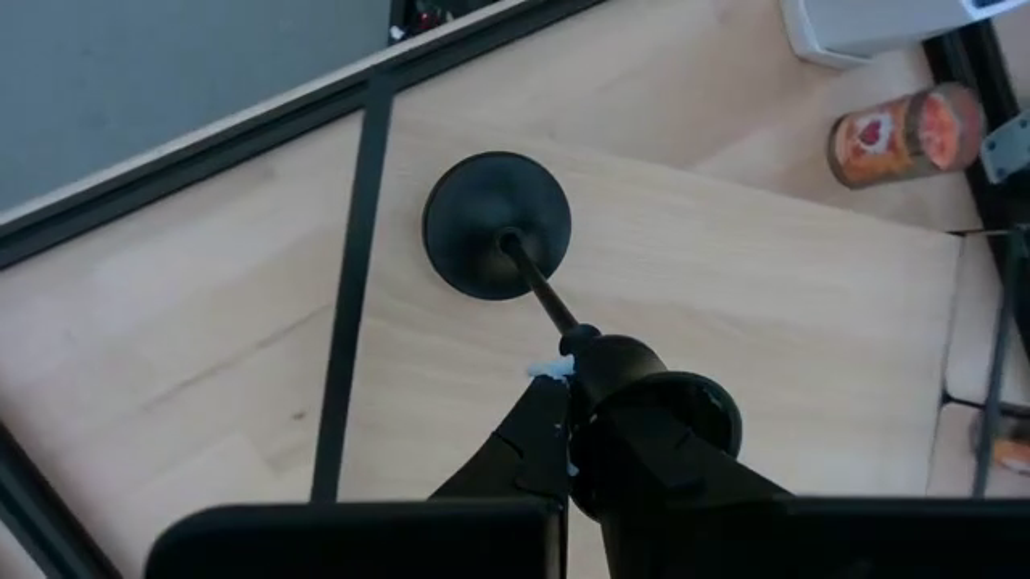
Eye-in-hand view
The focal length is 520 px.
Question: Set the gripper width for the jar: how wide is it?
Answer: about 7.0 centimeters

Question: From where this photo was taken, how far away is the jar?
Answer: about 43.9 centimeters

